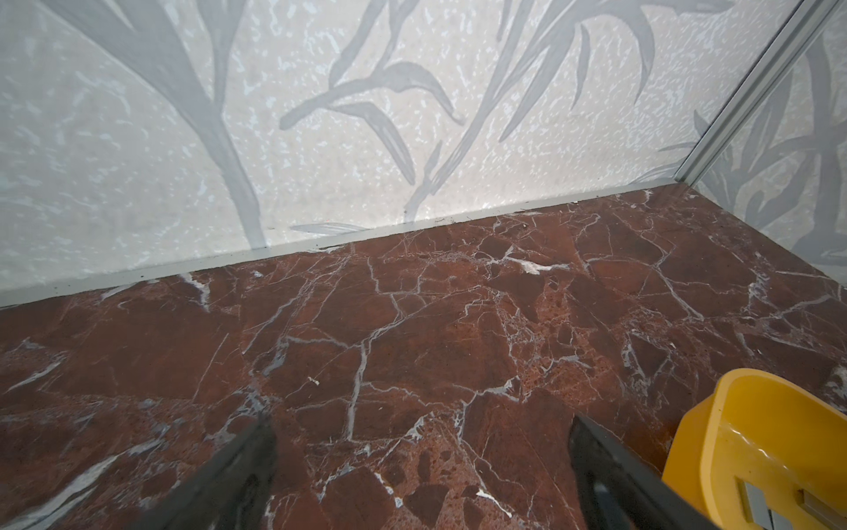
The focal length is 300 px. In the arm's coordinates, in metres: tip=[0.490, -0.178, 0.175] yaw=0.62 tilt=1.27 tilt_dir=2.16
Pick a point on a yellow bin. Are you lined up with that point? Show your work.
Yellow bin: pixel (763, 435)
Going straight down, the gripper lands at: (401, 523)
Error right in the picture ~ 0.310 m
Error up in the picture ~ 0.053 m
Picture right, in the arm's axes = (cos(yaw), sin(yaw)) = (cos(0.62), sin(0.62)) = (0.814, 0.581)
Picture up, in the arm's axes = (-sin(yaw), cos(yaw)) = (-0.581, 0.814)
Move = error right * picture right + error up * picture up = 0.310 * (0.814, 0.581) + 0.053 * (-0.581, 0.814) = (0.222, 0.223) m
Target = tip + move = (0.490, -0.178) + (0.222, 0.223) = (0.712, 0.045) m
Length of the move = sqrt(0.222**2 + 0.223**2) = 0.315 m
Lined up (within 0.02 m)? 0.315 >= 0.02, so no
